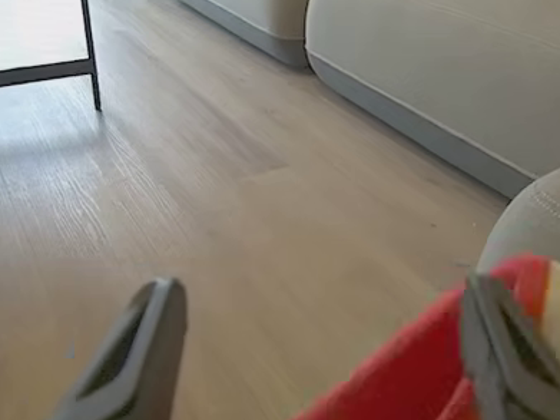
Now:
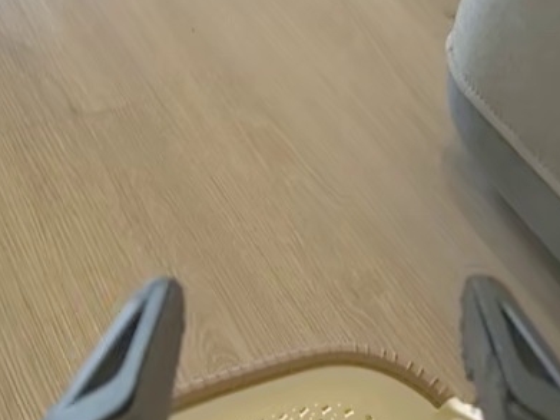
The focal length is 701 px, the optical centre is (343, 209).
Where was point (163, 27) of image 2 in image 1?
[260, 346]
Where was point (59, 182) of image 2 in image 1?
out of view
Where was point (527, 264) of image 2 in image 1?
out of view
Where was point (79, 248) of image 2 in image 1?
out of view
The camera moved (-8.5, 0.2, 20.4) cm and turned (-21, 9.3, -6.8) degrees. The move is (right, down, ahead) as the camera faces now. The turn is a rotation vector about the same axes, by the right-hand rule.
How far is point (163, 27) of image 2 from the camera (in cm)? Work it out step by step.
In image 1: (260, 346)
Lens distortion: small
Without the rotation = (260, 346) rotated by (21, -9.3, 6.8) degrees = (140, 68)
Disparity in y = 68 - 27 = 41 px
Pixels from centre = 68 - 209 = -141 px
Depth = (focal length * move down - pixels from centre * move ahead) / disparity = (701 * 0.2 - (-141) * 20.4) / 41 = (140.2 - (-2876.4)) / 41 = 3016.6 / 41 = 73.6 cm
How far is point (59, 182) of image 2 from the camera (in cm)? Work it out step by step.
In image 1: out of view, so can't triangulate
Depth by eye ≈ 59.2 cm
